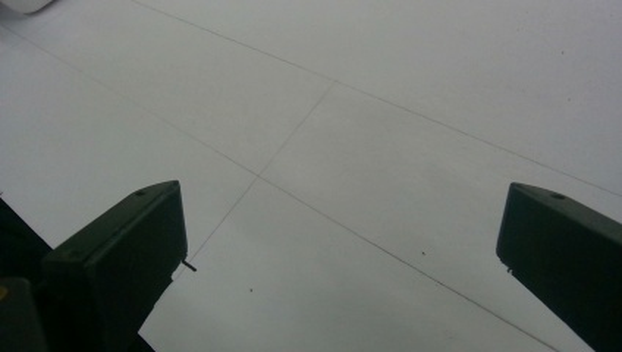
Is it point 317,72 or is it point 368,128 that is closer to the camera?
point 368,128

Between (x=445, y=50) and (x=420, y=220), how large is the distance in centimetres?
13.9

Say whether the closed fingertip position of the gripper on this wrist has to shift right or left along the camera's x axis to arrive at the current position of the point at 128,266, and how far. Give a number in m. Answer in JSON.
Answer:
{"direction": "left", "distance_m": 0.045}

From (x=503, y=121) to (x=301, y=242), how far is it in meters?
0.151

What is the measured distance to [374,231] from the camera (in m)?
0.181

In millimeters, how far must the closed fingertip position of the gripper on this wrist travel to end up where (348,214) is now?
78

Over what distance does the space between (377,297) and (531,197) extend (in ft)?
0.347

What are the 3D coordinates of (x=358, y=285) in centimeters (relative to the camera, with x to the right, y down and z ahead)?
(2.6, 5.8, 16.9)

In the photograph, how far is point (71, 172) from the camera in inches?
9.00

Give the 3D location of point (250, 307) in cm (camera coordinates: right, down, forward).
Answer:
(-3.2, 7.1, 17.1)

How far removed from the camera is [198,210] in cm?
20.2

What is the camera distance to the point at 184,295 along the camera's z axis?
0.178m

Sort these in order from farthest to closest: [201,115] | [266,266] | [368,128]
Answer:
1. [201,115]
2. [368,128]
3. [266,266]

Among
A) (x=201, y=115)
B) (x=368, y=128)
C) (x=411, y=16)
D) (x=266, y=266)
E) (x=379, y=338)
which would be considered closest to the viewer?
(x=379, y=338)

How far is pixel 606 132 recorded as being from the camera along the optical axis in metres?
0.191

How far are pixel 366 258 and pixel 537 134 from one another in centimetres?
13.4

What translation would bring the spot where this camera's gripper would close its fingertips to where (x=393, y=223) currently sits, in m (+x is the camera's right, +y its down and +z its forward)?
(0.039, 0.021, 0.069)

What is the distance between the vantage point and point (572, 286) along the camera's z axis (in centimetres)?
7.0

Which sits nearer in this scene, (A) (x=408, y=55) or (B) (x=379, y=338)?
(B) (x=379, y=338)

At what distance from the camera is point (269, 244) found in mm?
186

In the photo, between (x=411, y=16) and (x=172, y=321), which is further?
(x=411, y=16)

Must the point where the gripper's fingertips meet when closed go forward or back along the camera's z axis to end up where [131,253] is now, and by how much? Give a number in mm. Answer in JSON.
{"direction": "back", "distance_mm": 48}

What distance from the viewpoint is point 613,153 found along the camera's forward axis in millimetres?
185

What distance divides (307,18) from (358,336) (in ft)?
0.816

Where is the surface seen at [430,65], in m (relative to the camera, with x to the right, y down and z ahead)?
(0.089, -0.081, 0.234)

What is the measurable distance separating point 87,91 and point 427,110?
27.4 cm

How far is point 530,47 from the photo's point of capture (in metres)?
0.230
